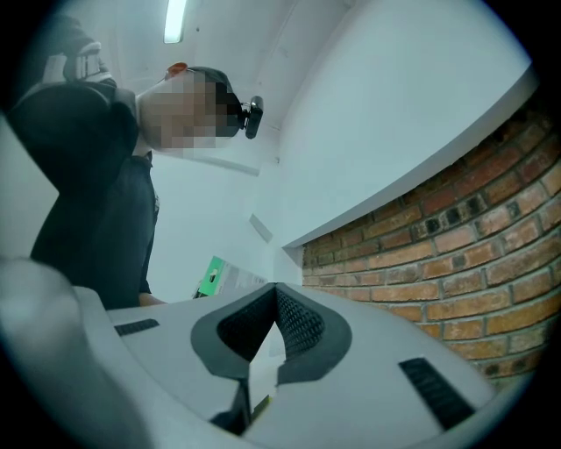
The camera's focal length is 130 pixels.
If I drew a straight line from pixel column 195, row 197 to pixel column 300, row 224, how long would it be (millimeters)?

858 millimeters

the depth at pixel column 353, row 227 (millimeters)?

547 millimeters

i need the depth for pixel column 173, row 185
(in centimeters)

91.5 centimeters

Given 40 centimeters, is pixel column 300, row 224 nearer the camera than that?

no

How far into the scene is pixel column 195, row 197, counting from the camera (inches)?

37.7 inches

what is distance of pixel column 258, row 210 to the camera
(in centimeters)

94.7 centimeters

